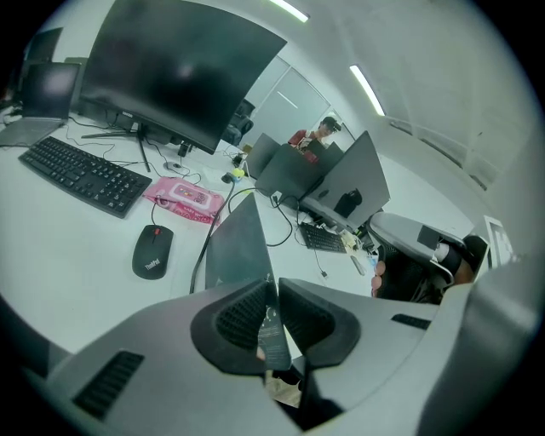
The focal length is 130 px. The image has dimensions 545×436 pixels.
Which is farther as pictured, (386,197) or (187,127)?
(386,197)

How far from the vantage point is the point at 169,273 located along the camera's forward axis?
168mm

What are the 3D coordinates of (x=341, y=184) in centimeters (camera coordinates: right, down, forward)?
(29.4, -13.2, 50.3)

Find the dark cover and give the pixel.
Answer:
(238,248)

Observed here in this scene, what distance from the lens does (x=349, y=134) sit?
302.8 cm

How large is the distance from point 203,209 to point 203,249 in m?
0.094

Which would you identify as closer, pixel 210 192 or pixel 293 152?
pixel 210 192

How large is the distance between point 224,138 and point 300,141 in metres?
0.787

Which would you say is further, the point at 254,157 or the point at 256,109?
the point at 256,109

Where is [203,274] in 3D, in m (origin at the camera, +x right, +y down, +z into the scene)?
(-0.125, 0.108, 0.207)

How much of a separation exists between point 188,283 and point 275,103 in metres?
3.215

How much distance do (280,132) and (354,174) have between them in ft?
9.120

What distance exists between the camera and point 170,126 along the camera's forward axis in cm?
26.0

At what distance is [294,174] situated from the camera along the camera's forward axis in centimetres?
56.9

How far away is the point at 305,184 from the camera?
61.0cm

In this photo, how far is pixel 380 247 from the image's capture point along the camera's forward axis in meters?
0.132

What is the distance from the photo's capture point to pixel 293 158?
520mm

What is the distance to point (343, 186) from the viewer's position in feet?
1.684
